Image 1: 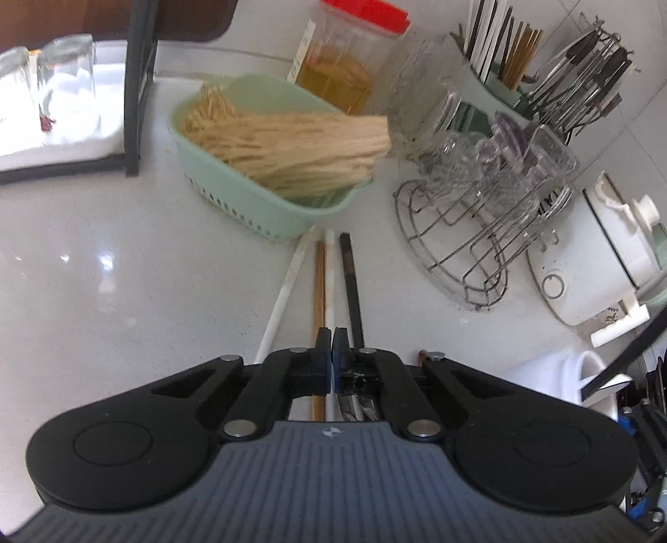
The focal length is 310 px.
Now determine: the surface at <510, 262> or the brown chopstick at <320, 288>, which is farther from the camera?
The surface at <510, 262>.
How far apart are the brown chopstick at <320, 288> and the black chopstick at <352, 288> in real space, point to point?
1.0 inches.
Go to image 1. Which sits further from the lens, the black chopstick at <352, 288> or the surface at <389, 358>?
The black chopstick at <352, 288>.
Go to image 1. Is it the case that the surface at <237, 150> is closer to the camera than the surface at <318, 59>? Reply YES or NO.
YES.
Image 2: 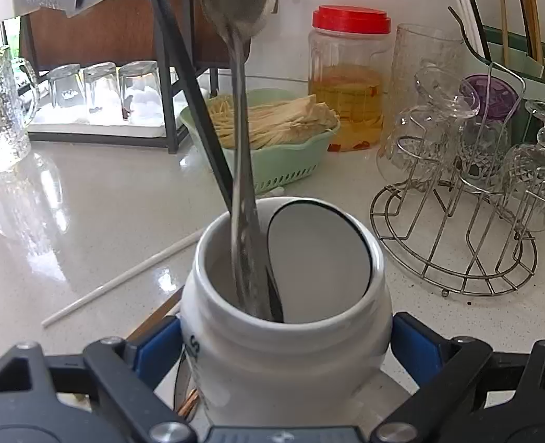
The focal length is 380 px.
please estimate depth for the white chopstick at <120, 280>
11.3 inches.
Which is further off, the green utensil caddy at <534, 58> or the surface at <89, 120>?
The surface at <89, 120>.
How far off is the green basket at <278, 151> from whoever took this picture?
13.0 inches.
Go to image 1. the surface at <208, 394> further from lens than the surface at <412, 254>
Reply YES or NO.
NO.
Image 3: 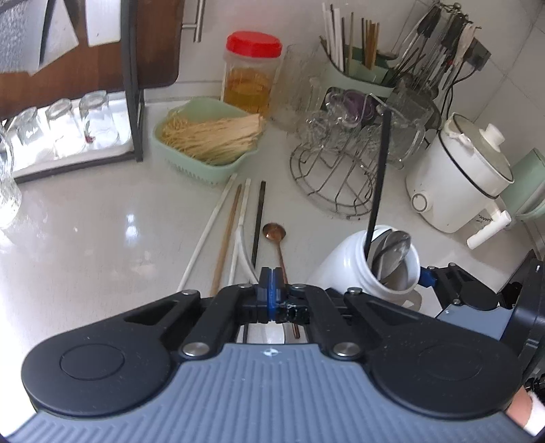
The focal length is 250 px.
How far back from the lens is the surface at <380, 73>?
18.0 inches.
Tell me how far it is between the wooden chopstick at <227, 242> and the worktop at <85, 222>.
8.0 inches.
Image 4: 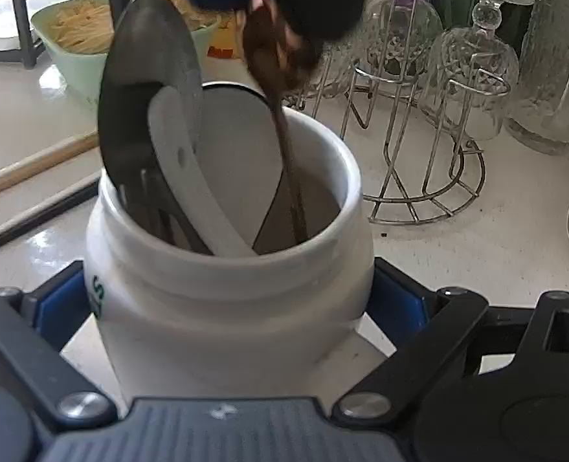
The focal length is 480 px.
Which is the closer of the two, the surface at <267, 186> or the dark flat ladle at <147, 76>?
The dark flat ladle at <147, 76>.
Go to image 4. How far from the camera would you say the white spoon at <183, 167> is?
3.8 inches.
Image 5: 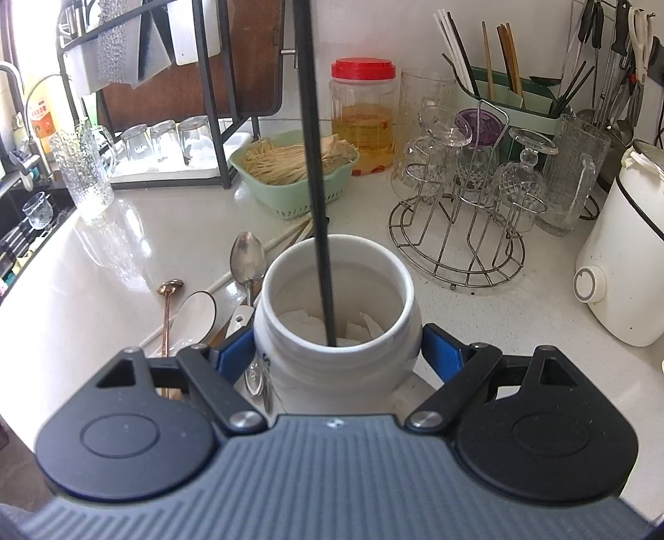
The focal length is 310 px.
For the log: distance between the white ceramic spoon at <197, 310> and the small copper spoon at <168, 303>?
1.9 inches.
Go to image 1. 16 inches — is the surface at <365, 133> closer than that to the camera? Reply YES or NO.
YES.
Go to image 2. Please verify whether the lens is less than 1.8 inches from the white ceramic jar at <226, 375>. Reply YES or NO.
NO.
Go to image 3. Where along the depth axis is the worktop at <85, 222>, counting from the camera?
11.0 inches.
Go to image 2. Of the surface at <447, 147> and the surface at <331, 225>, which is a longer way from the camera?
The surface at <447, 147>.
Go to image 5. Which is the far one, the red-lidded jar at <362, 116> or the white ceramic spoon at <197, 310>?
The red-lidded jar.
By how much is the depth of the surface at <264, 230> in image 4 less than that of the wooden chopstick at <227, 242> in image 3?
7.6 inches.
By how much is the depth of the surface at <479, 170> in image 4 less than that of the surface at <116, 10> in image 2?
4.1 inches.
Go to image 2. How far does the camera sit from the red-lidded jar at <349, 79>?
16.4 inches.
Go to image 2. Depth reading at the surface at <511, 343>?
9.4 inches.
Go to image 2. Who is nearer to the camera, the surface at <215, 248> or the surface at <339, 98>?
The surface at <215, 248>.
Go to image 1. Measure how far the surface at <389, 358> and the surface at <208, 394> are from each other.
2.2 inches.
